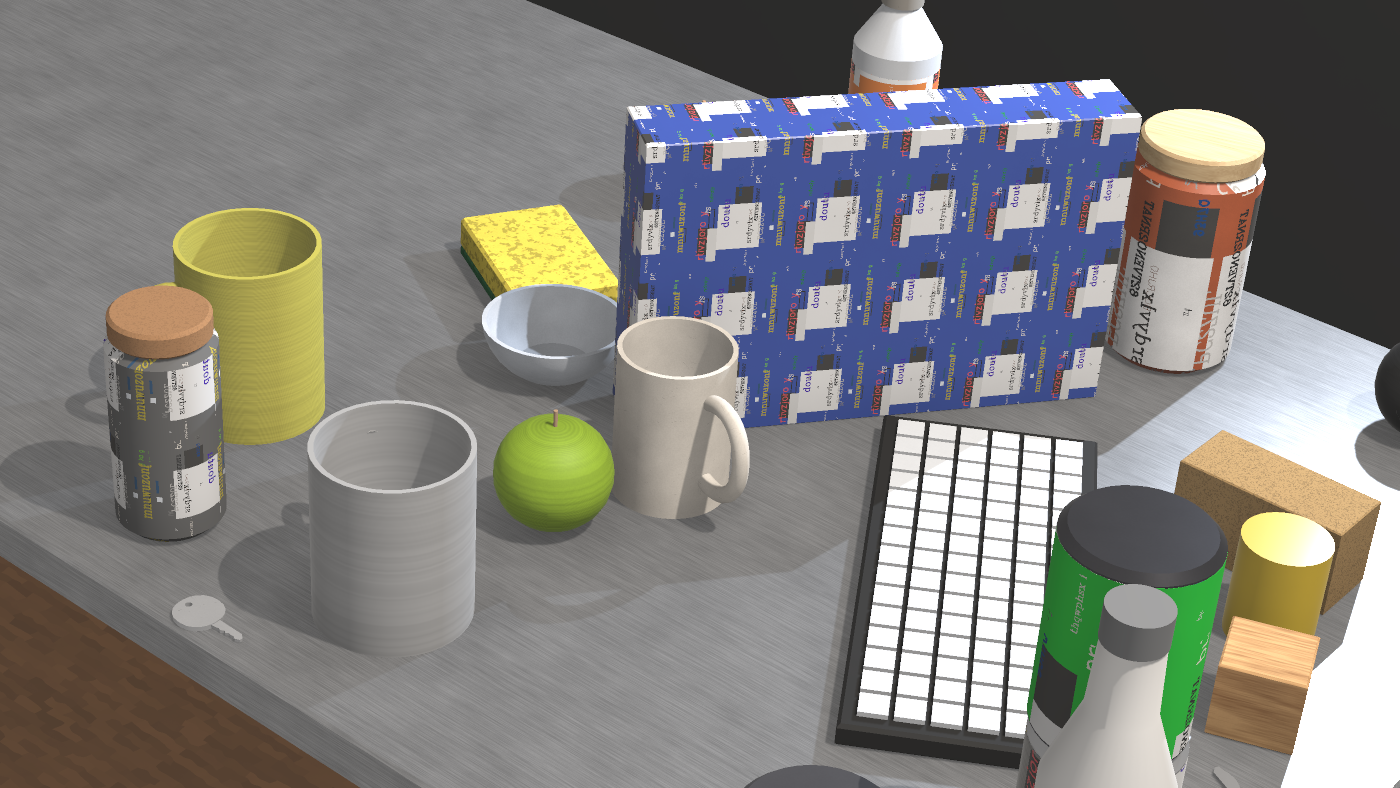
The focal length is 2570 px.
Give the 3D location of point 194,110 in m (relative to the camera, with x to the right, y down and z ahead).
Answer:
(-0.370, -0.208, 1.881)

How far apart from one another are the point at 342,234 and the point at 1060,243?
497mm

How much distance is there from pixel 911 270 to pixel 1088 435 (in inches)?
6.22

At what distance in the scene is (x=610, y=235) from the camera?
175.8cm

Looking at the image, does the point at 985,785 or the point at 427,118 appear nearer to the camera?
the point at 985,785

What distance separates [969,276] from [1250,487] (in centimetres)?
21.8

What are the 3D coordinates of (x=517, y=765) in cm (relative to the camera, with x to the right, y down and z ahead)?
(-9.2, 18.6, 128.8)

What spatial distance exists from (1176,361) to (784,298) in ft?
0.924

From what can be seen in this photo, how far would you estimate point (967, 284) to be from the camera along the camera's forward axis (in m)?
1.546

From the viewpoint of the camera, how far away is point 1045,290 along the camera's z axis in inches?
61.54

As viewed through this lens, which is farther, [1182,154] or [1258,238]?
[1258,238]

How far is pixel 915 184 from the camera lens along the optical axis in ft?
4.918

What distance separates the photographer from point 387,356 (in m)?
1.609

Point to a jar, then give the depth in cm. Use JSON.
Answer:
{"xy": [165, 413], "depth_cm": 137.8}

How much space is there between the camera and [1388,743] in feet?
4.410

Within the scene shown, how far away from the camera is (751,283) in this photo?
1508 millimetres

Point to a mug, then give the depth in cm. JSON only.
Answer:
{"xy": [392, 540], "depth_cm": 131.5}

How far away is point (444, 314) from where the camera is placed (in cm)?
165.6

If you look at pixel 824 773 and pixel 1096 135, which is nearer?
pixel 824 773
